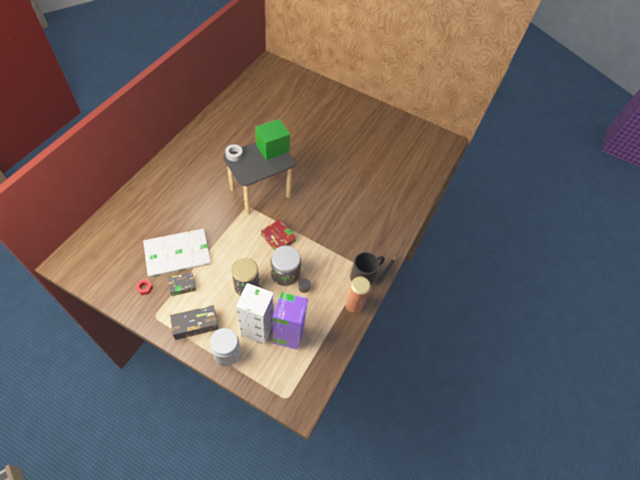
The distance between the camera and pixel [371, 335] comes out to 233cm.
The range from the camera to the nut at [141, 285] is 134cm.
The depth at the can at [358, 294] is 126cm.
Between the can at [358, 294] and the nut at [141, 285], the distance is 62cm.
Of pixel [545, 470] and the jar at [226, 346], the one farther from the camera is pixel [545, 470].
The camera sees pixel [520, 437] at a depth of 213cm.
The estimated depth of pixel [6, 258] from the camera is 239cm.
The z-distance from the camera to pixel [355, 263] is 140cm.
